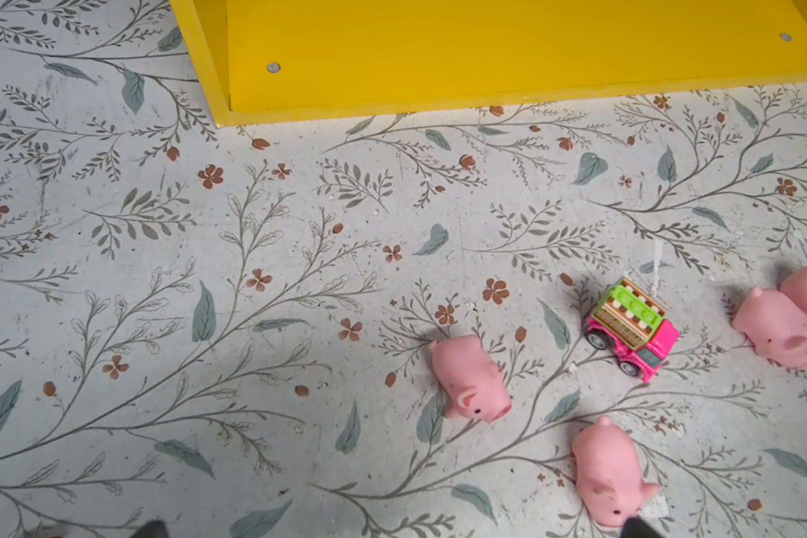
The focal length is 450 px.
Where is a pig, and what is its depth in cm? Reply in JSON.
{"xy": [610, 473], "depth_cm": 22.0}
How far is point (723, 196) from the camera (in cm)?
32.3
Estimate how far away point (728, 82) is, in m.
0.362
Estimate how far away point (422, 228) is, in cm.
29.3
